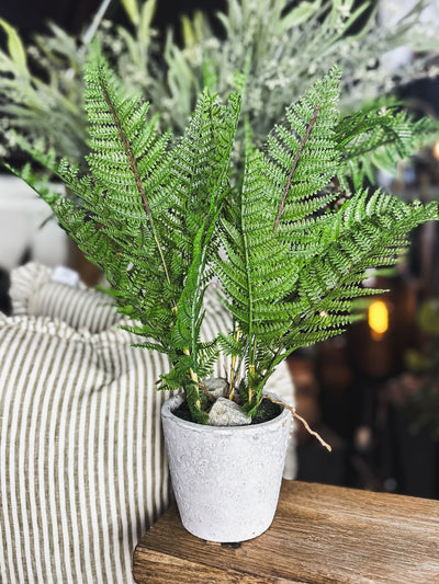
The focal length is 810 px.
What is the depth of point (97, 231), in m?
0.74
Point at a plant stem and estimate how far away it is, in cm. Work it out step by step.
Pixel: (293, 168)
Opposite edges: (273, 233), (318, 104)
Apparent size = √((318 − 273)² + (233 − 104)²) = 137 px
Real size ≈ 12.3 cm
Depth = focal length × real size ÷ apparent size = 810 × 12.3 ÷ 137 = 72.7 cm
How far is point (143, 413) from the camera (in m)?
0.83
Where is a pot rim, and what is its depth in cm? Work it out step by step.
Pixel: (209, 427)
Opposite edges: (161, 414), (291, 416)
Apparent size = √((291 − 161)² + (416 − 414)²) = 130 px
Real size ≈ 12.6 cm
Depth = focal length × real size ÷ apparent size = 810 × 12.6 ÷ 130 = 78.5 cm
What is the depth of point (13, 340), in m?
0.85
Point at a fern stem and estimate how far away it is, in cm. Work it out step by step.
Pixel: (134, 172)
Opposite edges: (101, 80), (169, 284)
Apparent size = √((169 − 101)² + (284 − 80)²) = 215 px
Real size ≈ 18.7 cm
Depth = focal length × real size ÷ apparent size = 810 × 18.7 ÷ 215 = 70.5 cm
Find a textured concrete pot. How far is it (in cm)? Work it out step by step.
Pixel: (225, 473)
Opposite edges: (181, 396), (258, 535)
Apparent size = √((258 − 181)² + (535 − 396)²) = 159 px
Real size ≈ 14.6 cm
Depth = focal length × real size ÷ apparent size = 810 × 14.6 ÷ 159 = 74.4 cm
